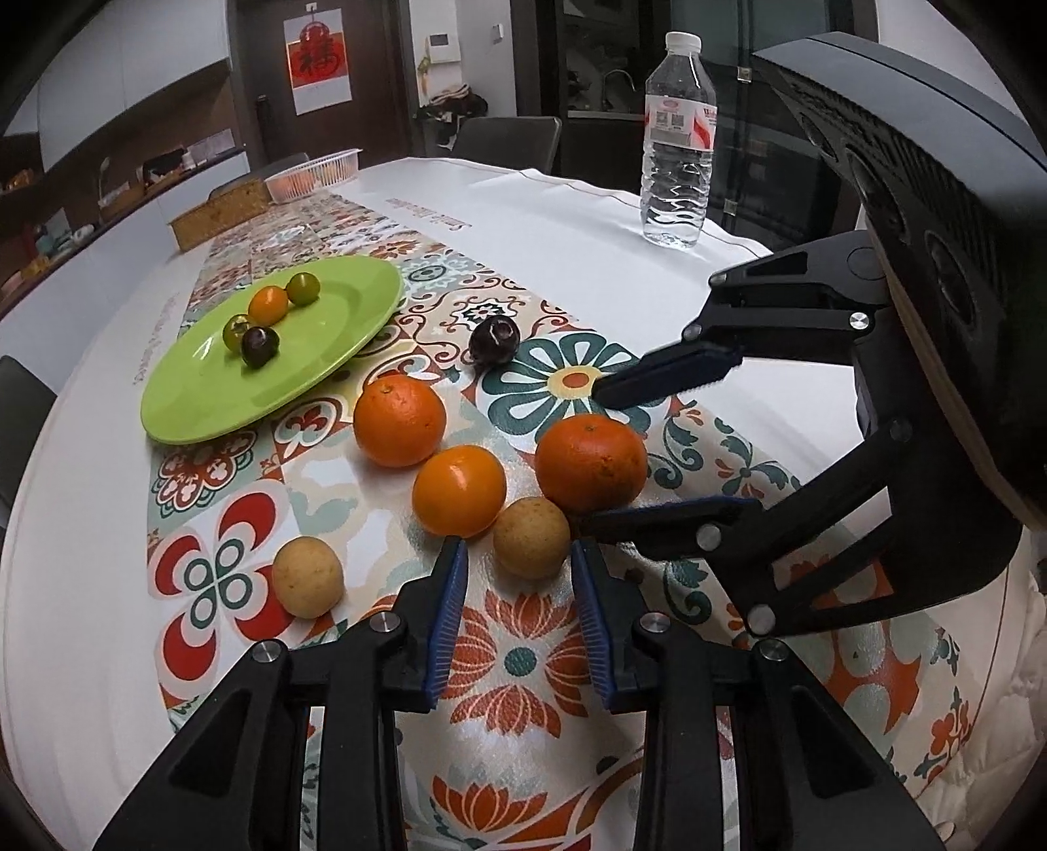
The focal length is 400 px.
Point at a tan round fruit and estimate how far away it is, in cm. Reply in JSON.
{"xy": [307, 568], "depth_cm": 11.6}
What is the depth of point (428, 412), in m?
0.158
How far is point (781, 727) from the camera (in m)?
0.043
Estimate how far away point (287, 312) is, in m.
0.273
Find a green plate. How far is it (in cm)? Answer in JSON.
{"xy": [201, 391], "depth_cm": 21.5}
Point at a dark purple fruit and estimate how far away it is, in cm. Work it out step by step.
Location: (496, 338)
Edges: (470, 340), (520, 340)
Size in pixels = 520 − 470 = 50 px
True size ≈ 2.6 cm
Distance = focal length × true size ÷ size in pixels = 400 × 2.6 ÷ 50 = 20.8 cm
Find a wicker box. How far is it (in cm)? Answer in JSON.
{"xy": [245, 202], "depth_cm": 66.2}
